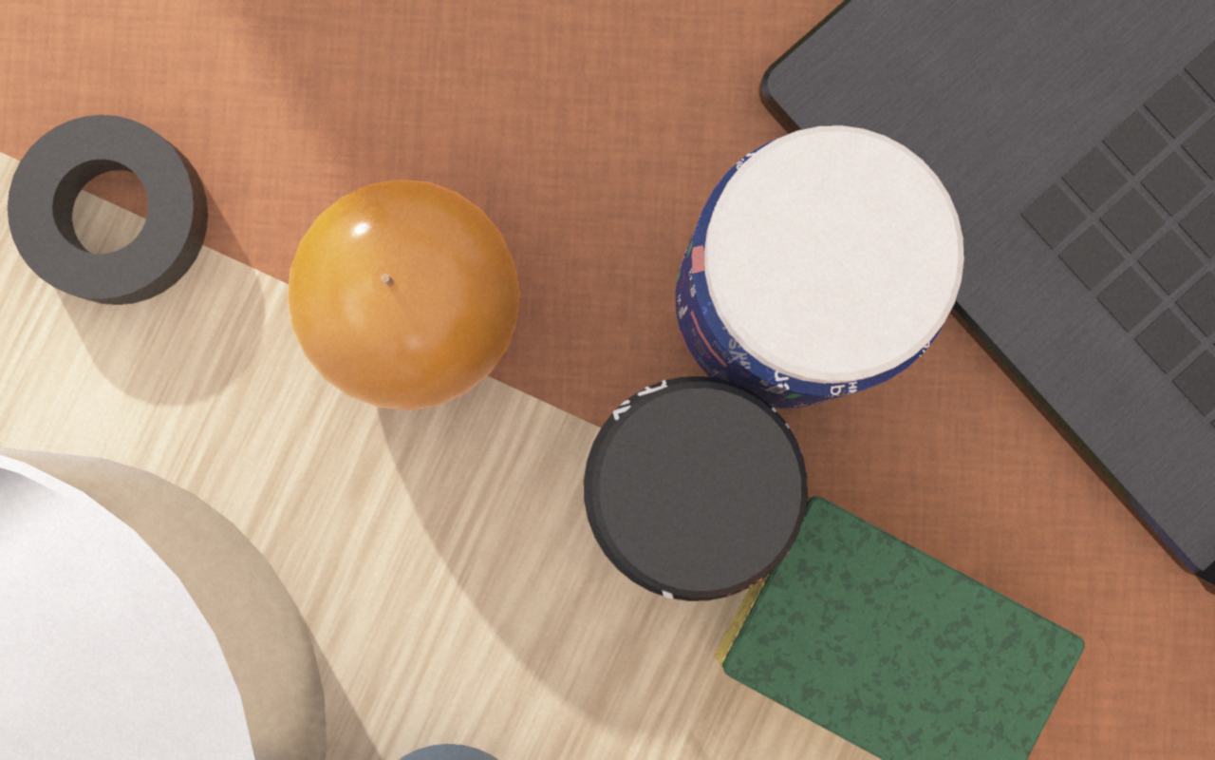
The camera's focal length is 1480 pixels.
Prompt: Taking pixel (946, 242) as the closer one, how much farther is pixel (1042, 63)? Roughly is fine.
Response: Subtracting the depth of pixel (946, 242) from that of pixel (1042, 63) gives 11 cm.

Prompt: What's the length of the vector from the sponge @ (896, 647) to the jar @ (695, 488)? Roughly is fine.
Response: The distance of the sponge @ (896, 647) from the jar @ (695, 488) is about 11 cm.

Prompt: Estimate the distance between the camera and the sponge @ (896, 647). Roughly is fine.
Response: Relative to the camera, the sponge @ (896, 647) sits at a depth of 47 cm.

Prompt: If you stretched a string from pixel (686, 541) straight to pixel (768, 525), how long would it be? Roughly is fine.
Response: Going straight from pixel (686, 541) to pixel (768, 525) covers 2 cm.

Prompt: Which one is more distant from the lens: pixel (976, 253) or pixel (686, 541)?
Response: Of pixel (976, 253) and pixel (686, 541), the more distant from the viewpoint is pixel (976, 253).

